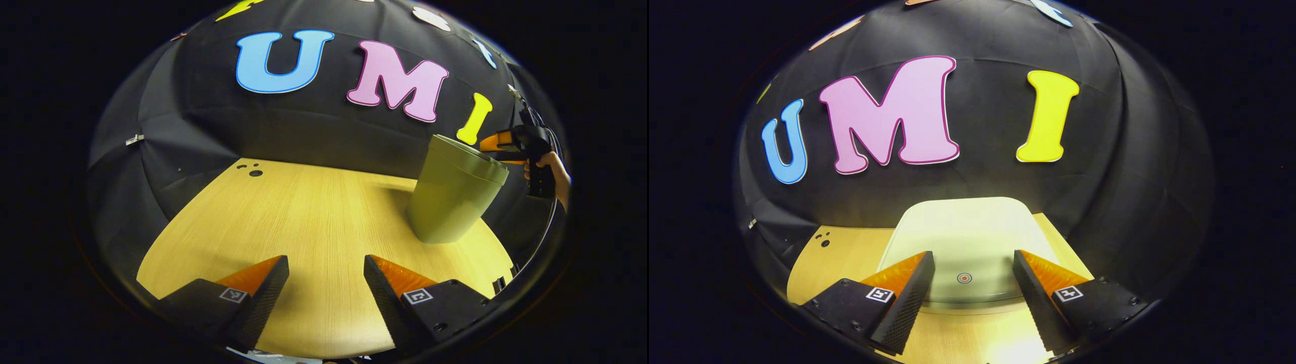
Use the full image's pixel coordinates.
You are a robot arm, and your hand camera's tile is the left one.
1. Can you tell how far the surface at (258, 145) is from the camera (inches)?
Estimated at 23.6 inches.
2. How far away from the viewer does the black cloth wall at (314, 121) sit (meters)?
About 0.529 meters.
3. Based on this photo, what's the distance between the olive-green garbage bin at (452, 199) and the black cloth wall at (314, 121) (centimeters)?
approx 50.5 centimeters
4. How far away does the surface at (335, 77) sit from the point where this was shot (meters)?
It's about 0.414 meters away.
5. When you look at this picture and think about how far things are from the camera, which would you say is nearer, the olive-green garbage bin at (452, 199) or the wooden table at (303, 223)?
It's the olive-green garbage bin.
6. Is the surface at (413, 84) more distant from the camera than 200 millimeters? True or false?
True
